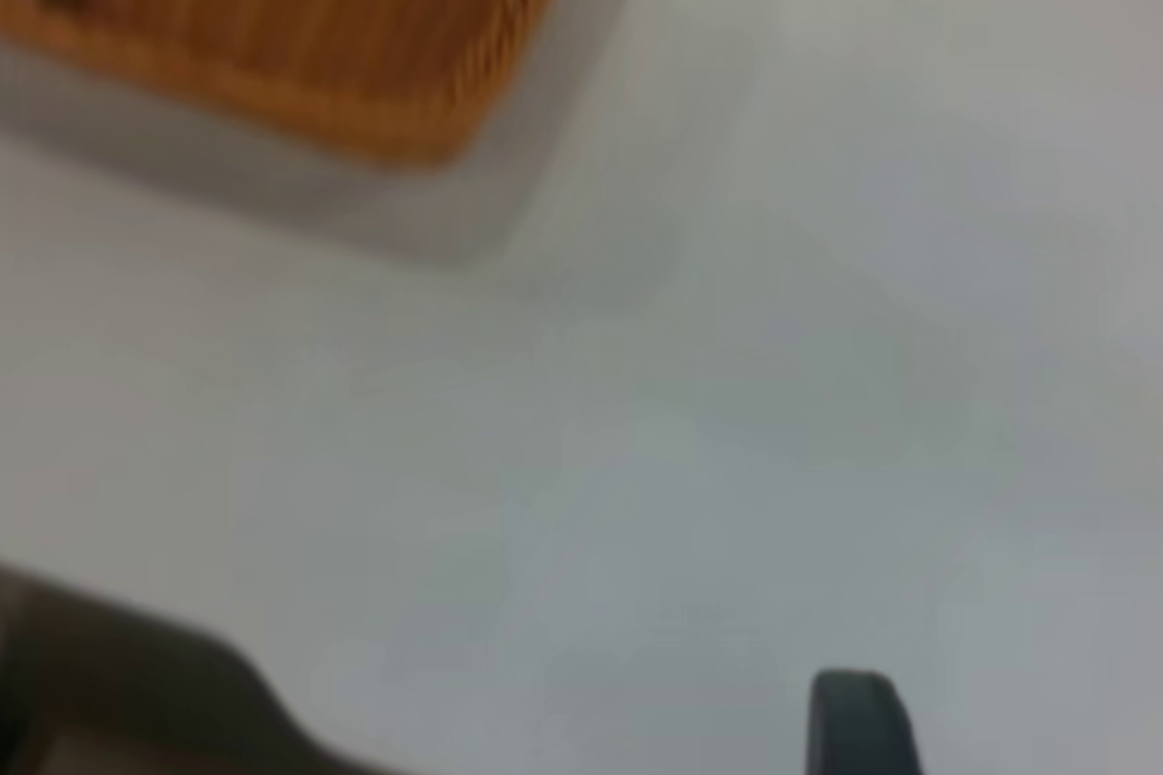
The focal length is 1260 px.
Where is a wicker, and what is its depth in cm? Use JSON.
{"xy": [367, 44], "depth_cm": 49.8}
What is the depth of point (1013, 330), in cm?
50.3
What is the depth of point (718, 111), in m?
0.521
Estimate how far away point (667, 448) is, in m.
0.477
